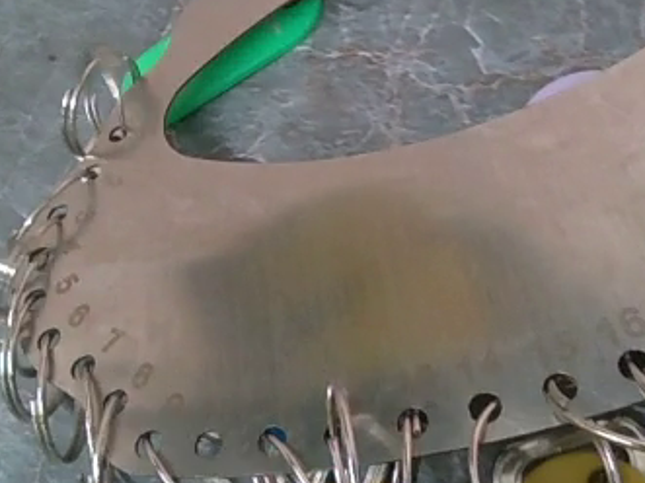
the spot at pixel column 12, row 460 distance from lens:
14.4cm
the spot at pixel column 304, row 180 camera distance:
12.7cm
Euclidean the spot at pixel column 205, row 357–the spot at pixel column 480, row 115:
6.3cm
d(the spot at pixel column 12, row 460, the spot at pixel column 304, row 180):
7.6cm
